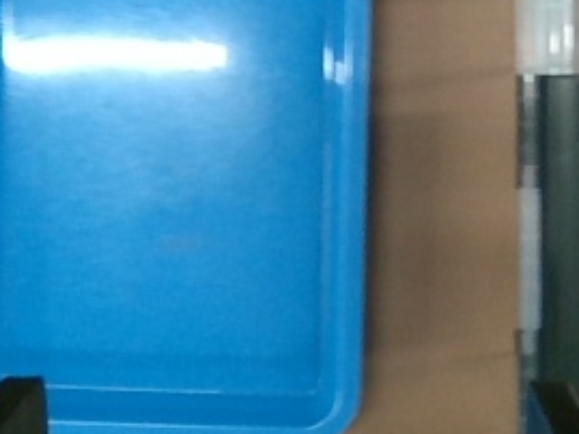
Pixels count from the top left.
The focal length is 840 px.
**Question:** Which lies at the greater depth: the surface at (311, 415) or the surface at (532, 106)? Answer in JSON.
**Answer:** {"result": "surface at (311, 415)"}

**Question:** How far into the scene is the surface at (354, 308), counting from the camera in cm? Answer in JSON.
**Answer:** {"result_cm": 54.2}

**Question:** Let me check the distance from the surface at (175, 33) to the surface at (558, 151). Give it in cm. Answer in JSON.
**Answer:** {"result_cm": 28.0}

**Question:** how much further is the surface at (175, 33) than the surface at (558, 151) from the cam
Give it in cm. Answer in JSON.
**Answer:** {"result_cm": 17.9}

**Question:** Estimate how far from the lens the surface at (470, 67) is. Give it in cm. Answer in JSON.
**Answer:** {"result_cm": 53.6}

